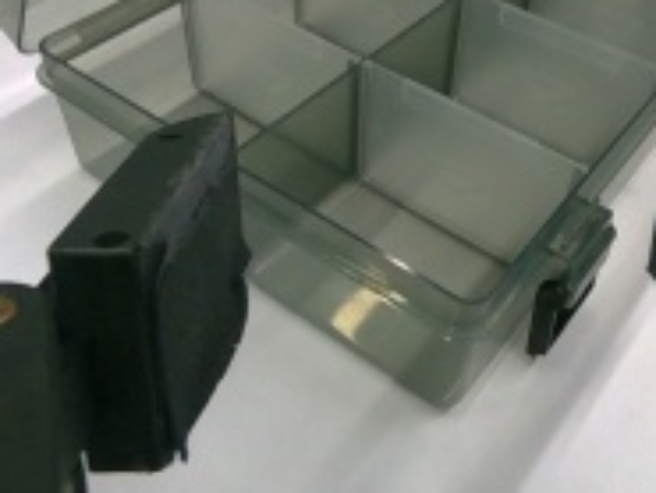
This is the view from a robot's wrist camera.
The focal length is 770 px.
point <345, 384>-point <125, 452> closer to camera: point <125, 452>
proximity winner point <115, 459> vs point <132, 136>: point <115, 459>
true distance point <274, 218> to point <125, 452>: 8.4 cm
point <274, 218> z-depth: 16.2 cm
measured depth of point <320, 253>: 15.7 cm
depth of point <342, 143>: 20.3 cm
